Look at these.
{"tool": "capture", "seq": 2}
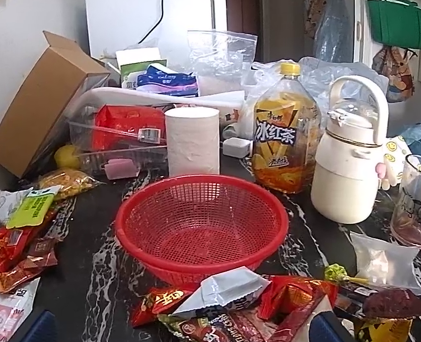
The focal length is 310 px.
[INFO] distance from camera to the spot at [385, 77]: 0.630 meters
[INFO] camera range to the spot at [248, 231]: 0.364 meters
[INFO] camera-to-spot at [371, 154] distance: 0.338 meters
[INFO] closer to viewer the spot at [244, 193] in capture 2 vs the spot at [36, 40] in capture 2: the spot at [244, 193] in capture 2
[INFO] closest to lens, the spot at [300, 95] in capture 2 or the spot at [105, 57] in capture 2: the spot at [300, 95] in capture 2
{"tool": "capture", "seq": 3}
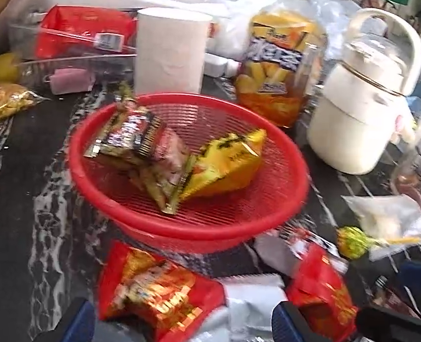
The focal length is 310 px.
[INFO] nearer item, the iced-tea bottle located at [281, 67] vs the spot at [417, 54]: the spot at [417, 54]
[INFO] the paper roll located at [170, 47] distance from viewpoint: 0.288 meters
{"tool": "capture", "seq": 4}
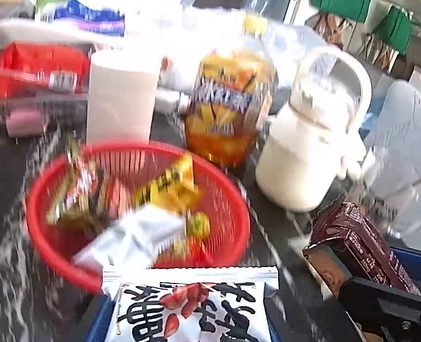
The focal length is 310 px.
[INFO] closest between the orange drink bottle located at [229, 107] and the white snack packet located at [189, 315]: the white snack packet
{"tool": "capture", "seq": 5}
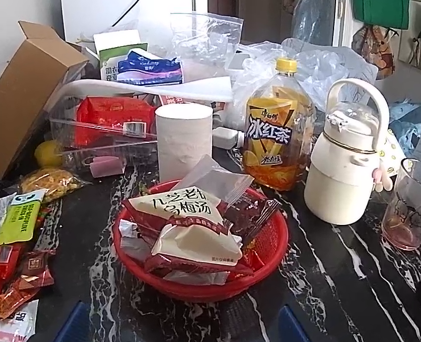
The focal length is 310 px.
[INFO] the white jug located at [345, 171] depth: 0.352 meters
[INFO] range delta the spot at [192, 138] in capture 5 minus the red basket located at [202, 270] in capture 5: 0.159 meters
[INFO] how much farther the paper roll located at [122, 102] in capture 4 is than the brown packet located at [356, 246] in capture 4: 0.167 meters
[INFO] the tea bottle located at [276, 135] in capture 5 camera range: 0.429 meters
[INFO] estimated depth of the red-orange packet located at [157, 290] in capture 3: 0.159 meters
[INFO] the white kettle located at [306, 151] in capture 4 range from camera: 0.318 meters
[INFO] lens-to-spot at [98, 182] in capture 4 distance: 0.239 meters
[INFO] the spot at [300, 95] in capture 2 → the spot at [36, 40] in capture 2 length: 0.690 meters
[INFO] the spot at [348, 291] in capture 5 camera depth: 0.302 meters
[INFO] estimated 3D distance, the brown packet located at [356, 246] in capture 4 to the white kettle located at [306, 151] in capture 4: 0.195 meters
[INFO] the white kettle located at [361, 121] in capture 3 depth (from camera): 0.292 meters
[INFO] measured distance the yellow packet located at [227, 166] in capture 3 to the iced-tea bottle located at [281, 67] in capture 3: 0.178 meters
